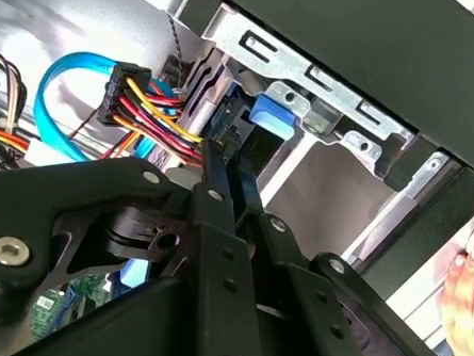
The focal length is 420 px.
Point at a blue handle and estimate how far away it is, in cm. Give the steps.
Location: (271, 115)
Endpoints: (252, 105), (294, 128)
Size in pixels = sqrt((294 - 252)^2 + (128 - 105)^2) = 48 px
Real size ≈ 1.7 cm
Depth = focal length * real size / size in pixels = 420 * 1.7 / 48 = 14.9 cm
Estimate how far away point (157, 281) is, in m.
0.087
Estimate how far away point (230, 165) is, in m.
0.156
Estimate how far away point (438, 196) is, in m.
0.153
